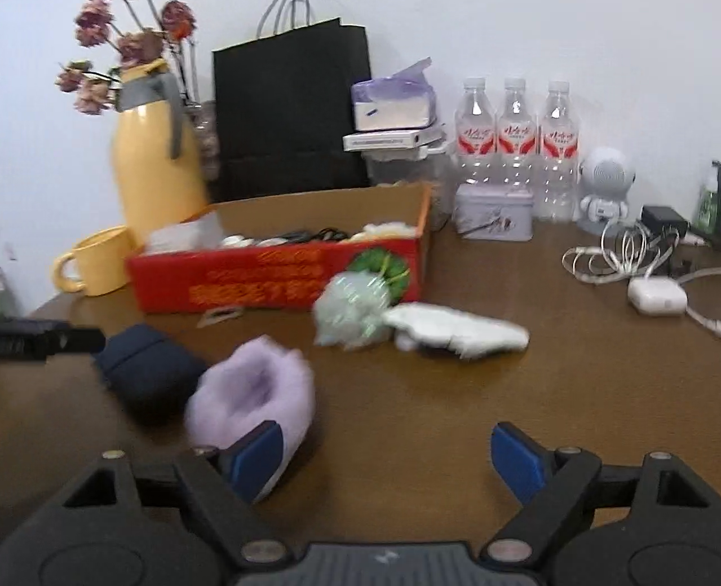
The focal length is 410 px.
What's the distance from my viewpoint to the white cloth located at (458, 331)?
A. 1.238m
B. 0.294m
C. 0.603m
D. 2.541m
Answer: B. 0.294m
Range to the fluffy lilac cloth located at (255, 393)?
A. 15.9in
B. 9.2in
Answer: B. 9.2in
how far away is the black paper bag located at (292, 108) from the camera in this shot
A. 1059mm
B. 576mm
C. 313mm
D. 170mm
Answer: B. 576mm
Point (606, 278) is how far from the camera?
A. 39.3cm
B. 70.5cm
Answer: A. 39.3cm
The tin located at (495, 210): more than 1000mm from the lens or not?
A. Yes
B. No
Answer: B. No
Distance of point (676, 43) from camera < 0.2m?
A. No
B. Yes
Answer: A. No
